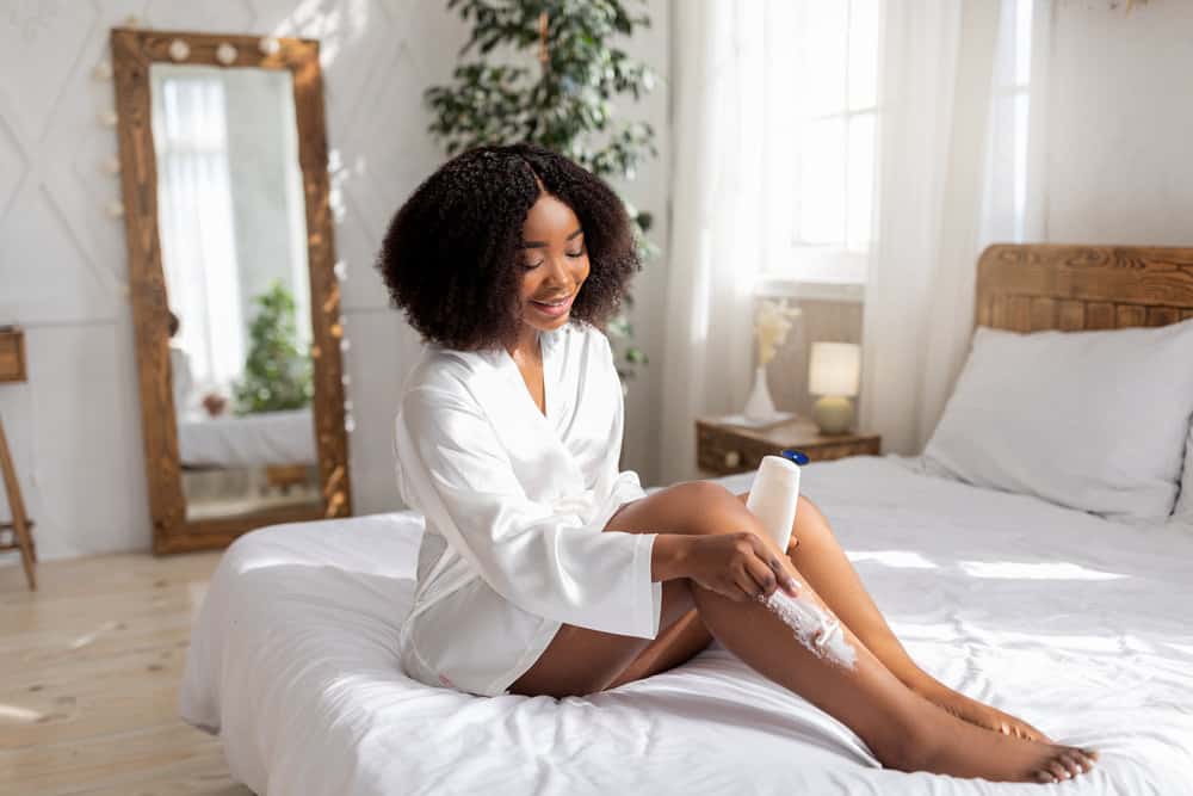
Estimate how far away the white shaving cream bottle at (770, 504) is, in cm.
143.4
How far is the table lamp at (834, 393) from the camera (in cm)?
325.4
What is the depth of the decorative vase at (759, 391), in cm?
347.7
